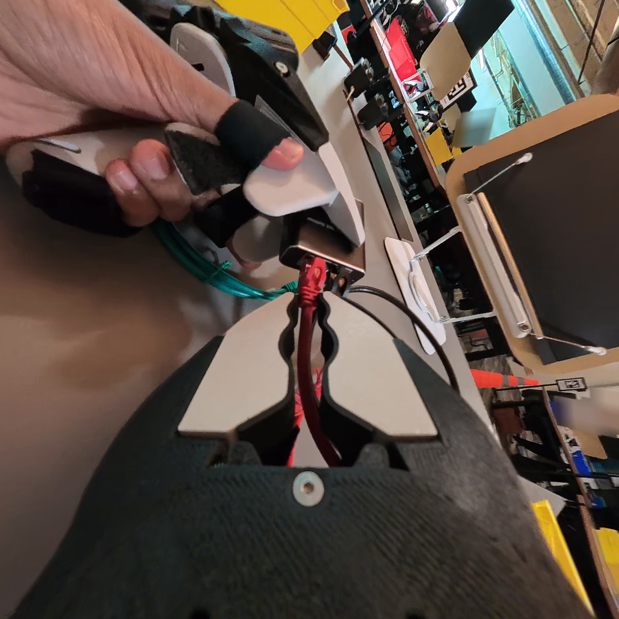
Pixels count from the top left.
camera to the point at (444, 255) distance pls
approximately 215.8 centimetres
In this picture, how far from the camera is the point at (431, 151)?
approximately 176.0 centimetres
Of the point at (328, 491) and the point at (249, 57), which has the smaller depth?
the point at (328, 491)
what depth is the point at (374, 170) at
approximately 58.1 centimetres
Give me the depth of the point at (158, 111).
approximately 10.5 centimetres
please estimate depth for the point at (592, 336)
approximately 33.3 centimetres
